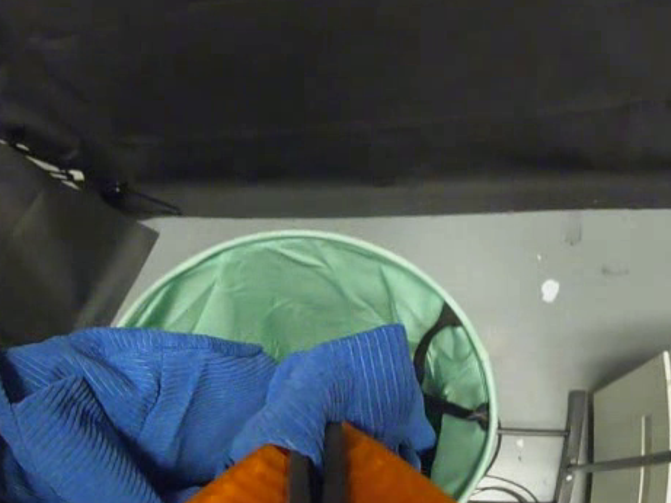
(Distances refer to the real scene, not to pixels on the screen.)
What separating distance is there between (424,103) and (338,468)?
758 mm

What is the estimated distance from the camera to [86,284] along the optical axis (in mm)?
1008

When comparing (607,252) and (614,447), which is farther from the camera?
(607,252)

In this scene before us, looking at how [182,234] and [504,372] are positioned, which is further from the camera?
[182,234]

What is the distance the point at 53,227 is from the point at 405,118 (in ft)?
2.54

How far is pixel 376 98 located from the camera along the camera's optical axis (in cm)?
76.0

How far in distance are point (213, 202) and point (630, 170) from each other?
0.97 m

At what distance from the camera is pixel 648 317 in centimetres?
84.3

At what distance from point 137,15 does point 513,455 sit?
3.471ft

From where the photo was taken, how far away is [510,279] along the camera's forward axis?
1.00m

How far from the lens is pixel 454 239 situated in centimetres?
109.3

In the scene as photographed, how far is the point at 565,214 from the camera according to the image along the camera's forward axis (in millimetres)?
1029

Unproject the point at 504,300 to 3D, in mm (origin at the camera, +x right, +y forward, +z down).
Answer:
(372, 978, 122)

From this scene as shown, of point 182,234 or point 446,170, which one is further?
point 182,234

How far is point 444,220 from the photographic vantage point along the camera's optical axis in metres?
1.13

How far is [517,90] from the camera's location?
2.354 ft

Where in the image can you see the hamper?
(304, 287)

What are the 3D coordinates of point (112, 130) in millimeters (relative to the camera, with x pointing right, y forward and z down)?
(-444, 833, -276)
